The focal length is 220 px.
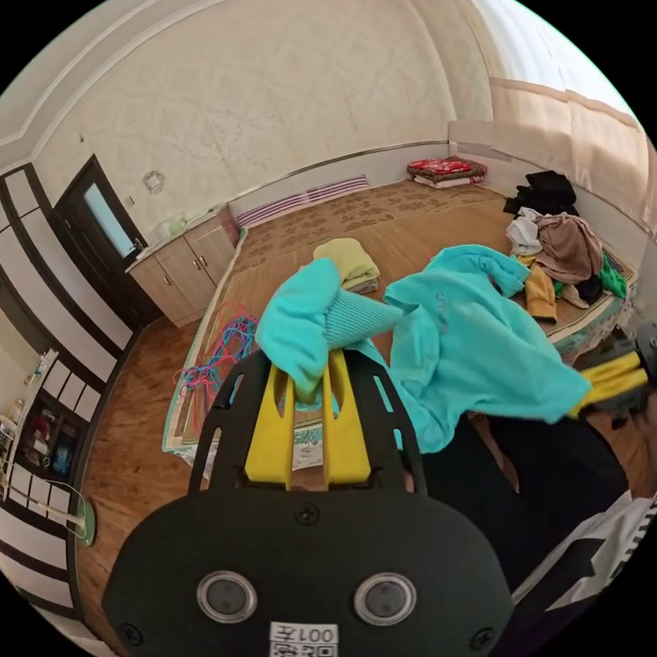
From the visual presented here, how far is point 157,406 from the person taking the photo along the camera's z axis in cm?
135.5

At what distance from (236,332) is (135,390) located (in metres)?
1.88

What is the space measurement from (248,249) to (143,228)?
1.44m

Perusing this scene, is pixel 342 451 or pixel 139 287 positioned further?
pixel 139 287

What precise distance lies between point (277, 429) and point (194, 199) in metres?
2.37

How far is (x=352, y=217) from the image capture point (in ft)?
4.44

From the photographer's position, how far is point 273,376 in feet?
0.30

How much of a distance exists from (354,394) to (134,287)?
3.21 metres

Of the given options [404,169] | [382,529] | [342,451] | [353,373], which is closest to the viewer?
[382,529]

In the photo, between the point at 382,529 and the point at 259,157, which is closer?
the point at 382,529

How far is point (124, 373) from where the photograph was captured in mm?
1902

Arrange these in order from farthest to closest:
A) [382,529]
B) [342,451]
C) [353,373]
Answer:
[353,373], [342,451], [382,529]

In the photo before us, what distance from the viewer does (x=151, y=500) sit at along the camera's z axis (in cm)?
81.5

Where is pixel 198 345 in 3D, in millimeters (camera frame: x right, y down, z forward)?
(-530, 63, 806)

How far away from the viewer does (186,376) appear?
668 millimetres

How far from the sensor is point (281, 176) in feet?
5.56

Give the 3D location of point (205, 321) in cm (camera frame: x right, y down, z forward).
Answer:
(-57.4, -4.2, 94.0)

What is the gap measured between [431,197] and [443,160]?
66.6cm

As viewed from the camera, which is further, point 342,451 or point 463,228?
point 463,228

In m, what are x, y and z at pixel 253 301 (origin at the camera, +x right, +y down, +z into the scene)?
(-0.324, -0.121, 0.924)

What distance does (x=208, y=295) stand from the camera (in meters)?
1.92

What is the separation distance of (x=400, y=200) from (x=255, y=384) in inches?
67.43

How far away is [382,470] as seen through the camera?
60 millimetres
